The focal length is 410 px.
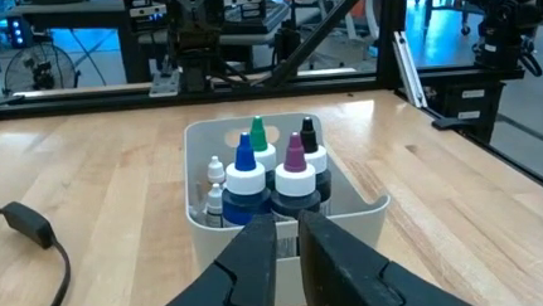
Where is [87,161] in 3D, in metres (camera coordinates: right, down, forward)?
(-0.243, 0.012, 0.523)

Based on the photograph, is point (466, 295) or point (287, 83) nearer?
point (466, 295)

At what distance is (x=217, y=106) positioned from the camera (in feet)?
2.363

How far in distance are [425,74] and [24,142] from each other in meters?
0.708

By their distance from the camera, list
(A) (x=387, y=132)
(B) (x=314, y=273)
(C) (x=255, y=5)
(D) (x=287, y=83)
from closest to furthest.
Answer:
(B) (x=314, y=273) → (C) (x=255, y=5) → (A) (x=387, y=132) → (D) (x=287, y=83)

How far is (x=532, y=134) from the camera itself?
250.0cm

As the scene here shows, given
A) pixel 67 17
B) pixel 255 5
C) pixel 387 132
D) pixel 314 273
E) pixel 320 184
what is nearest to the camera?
pixel 314 273

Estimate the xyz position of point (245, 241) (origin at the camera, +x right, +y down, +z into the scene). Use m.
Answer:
(-0.006, 0.019, 0.086)

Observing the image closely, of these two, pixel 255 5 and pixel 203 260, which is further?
pixel 255 5

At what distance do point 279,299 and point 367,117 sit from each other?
1.416 ft

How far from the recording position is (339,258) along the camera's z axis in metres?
0.078

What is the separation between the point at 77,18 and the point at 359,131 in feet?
2.917

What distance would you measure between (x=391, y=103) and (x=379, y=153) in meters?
0.207

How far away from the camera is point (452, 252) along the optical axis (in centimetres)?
35.7

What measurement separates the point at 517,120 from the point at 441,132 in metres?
2.636

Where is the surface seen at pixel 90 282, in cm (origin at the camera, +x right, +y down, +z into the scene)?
(-14.8, 10.6, 32.3)

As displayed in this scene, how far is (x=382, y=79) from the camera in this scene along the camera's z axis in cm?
78.1

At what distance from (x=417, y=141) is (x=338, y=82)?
26.4 cm

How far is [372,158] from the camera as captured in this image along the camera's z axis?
1.718 ft

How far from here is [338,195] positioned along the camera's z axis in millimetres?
362

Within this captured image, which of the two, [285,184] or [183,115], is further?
[183,115]

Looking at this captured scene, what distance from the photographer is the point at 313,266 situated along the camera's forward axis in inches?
3.60

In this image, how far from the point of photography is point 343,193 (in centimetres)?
35.6
